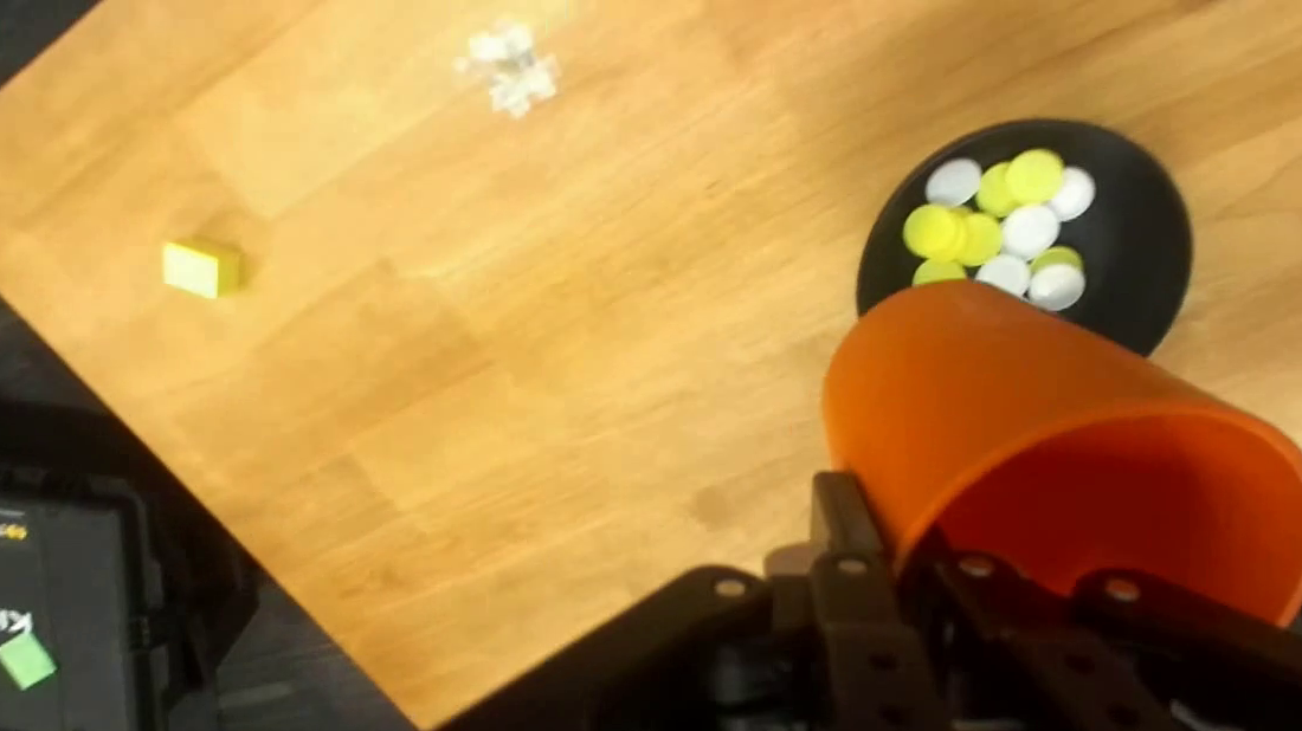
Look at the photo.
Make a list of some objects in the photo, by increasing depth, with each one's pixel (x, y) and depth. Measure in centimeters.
1. black bowl: [1134, 243]; 47.3 cm
2. yellow round chip: [1035, 176]; 48.0 cm
3. white round chip: [1076, 194]; 48.3 cm
4. white round chip: [956, 181]; 48.8 cm
5. yellow round chip: [993, 196]; 49.3 cm
6. white round chip: [1029, 231]; 49.9 cm
7. yellow round chip: [930, 231]; 50.3 cm
8. yellow round chip: [983, 239]; 50.6 cm
9. white round chip: [1055, 286]; 51.2 cm
10. white round chip: [1009, 273]; 51.4 cm
11. yellow round chip: [930, 270]; 51.7 cm
12. yellow block: [201, 267]; 56.0 cm

